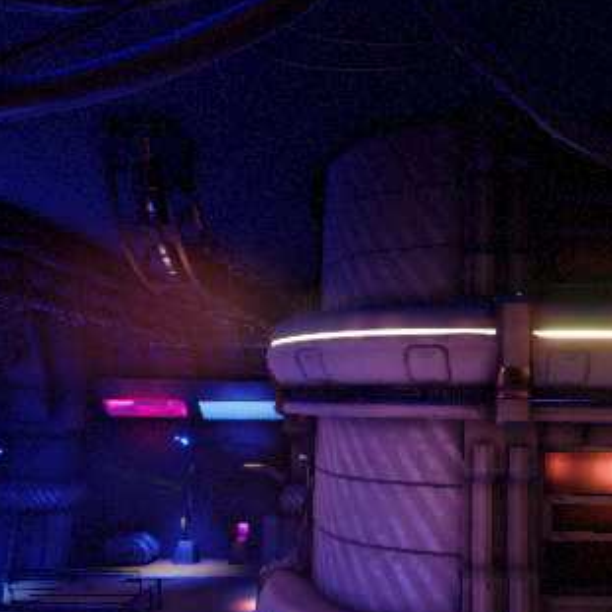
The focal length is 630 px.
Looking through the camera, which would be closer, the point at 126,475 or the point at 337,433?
the point at 337,433

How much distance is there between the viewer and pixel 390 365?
8.86 metres

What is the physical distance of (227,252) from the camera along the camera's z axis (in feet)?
48.1

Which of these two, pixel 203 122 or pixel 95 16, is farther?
pixel 203 122

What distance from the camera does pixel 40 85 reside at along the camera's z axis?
143 inches

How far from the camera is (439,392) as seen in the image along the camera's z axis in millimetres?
8821

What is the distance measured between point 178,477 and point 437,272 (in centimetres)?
2674

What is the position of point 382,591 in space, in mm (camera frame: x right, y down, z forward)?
(1204, 4365, 9430)

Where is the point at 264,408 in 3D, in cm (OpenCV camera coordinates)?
(-181, 518, 3248)

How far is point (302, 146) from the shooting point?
12228 mm

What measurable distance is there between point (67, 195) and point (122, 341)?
17366mm

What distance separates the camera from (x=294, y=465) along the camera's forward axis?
96.5ft

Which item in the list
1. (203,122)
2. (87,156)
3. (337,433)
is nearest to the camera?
(337,433)

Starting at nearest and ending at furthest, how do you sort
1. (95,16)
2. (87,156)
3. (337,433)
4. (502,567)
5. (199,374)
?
(95,16) → (502,567) → (337,433) → (87,156) → (199,374)

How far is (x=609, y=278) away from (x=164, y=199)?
772cm

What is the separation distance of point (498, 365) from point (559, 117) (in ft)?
17.5

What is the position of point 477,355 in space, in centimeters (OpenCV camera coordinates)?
(235, 68, 829)

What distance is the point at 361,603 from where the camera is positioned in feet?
31.7

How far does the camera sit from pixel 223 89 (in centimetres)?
1029

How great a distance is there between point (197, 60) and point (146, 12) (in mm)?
5591

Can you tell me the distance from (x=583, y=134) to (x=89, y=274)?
658 inches

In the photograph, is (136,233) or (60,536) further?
(60,536)

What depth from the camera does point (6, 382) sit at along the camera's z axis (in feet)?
105
